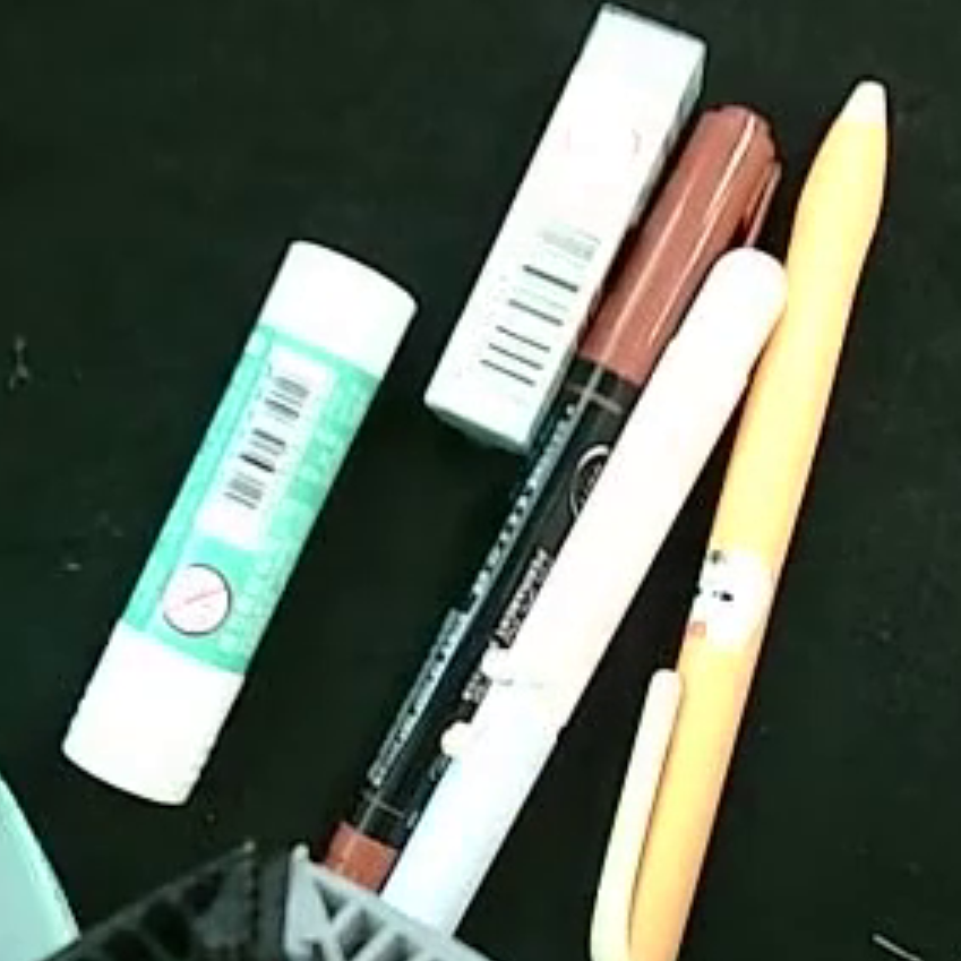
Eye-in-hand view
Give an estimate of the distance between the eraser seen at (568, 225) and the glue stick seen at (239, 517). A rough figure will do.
0.06 m
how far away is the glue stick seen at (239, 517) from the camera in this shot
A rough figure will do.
0.22 m
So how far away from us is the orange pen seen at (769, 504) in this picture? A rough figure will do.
0.22 m
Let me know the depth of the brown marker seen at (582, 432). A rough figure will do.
0.22 m
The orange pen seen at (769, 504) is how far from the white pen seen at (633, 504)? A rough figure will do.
0.02 m
